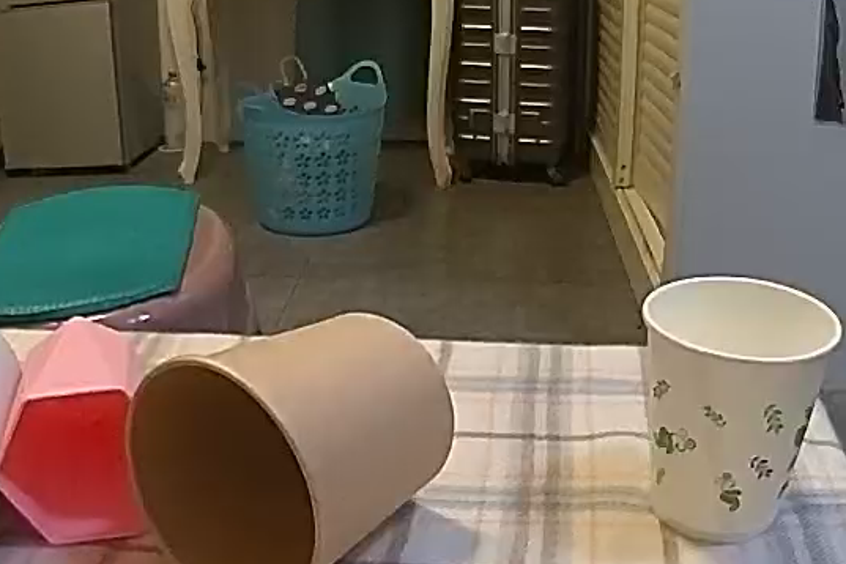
To carry the brown cup at (x=243, y=504) over to the white cup at (x=733, y=361), should the arm head toward the right side of the frame?
Answer: yes
To help a person at the camera spot the brown cup at (x=243, y=504), should I tell them it's left or right of the white cup at (x=733, y=361)?
Answer: left
